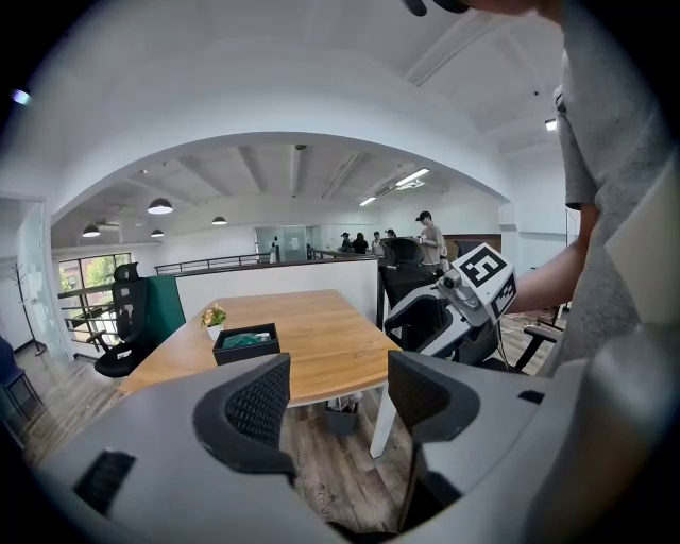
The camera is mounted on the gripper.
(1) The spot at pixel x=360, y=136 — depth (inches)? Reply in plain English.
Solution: The spot at pixel x=360, y=136 appears at a camera distance of 51.4 in.
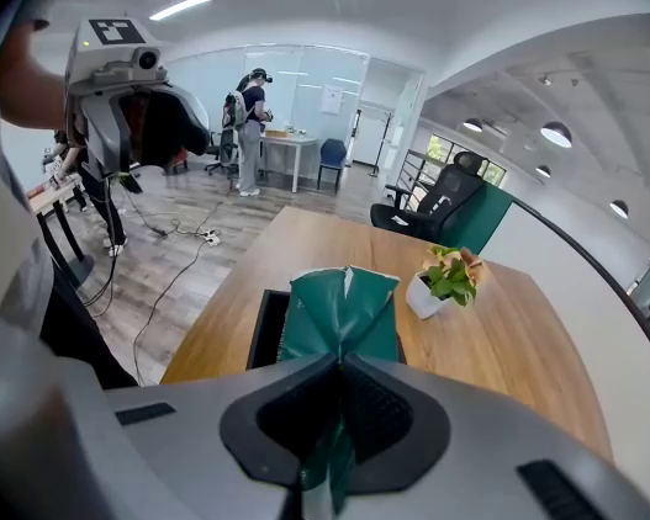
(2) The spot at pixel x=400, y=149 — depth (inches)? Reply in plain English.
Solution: The spot at pixel x=400, y=149 appears at a camera distance of 120.1 in.
